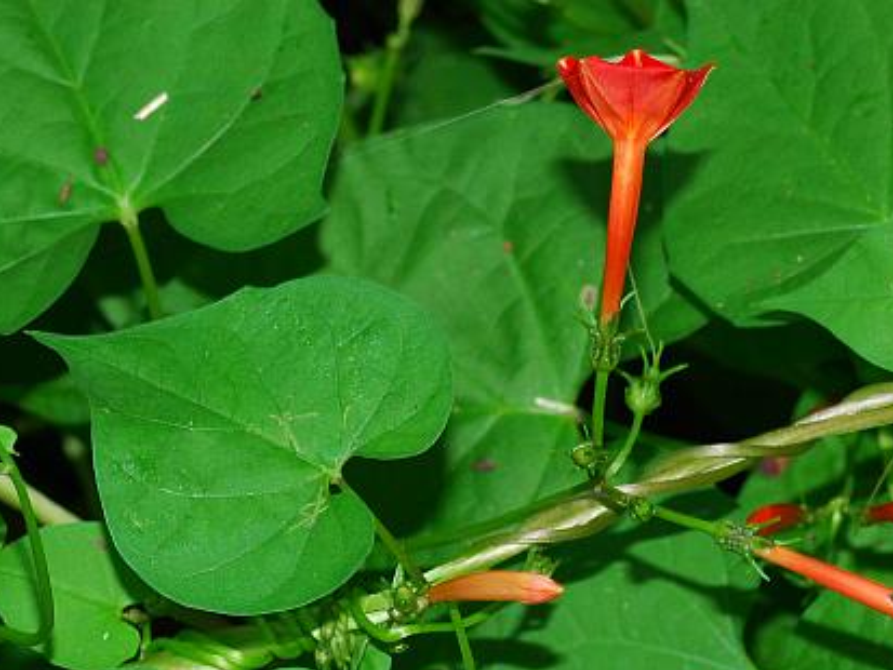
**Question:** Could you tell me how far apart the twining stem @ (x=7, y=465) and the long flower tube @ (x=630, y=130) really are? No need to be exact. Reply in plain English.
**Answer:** It comes to 3 inches.

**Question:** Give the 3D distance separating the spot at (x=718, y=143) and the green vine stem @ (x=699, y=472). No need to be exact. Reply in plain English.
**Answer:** Around 2 inches, point to point.

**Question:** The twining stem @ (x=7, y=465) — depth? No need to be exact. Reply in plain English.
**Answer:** Roughly 12 inches.

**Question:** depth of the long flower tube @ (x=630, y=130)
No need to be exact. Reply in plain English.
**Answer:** Maybe 12 inches.

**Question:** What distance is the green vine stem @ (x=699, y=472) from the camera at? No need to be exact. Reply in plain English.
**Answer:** Approximately 13 inches.

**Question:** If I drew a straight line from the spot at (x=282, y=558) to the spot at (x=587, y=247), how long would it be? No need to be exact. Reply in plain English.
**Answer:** About 3 inches.

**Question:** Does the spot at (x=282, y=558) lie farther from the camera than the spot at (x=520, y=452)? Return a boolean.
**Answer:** False

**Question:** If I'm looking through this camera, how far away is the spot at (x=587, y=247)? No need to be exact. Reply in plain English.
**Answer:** Somewhere near 14 inches.

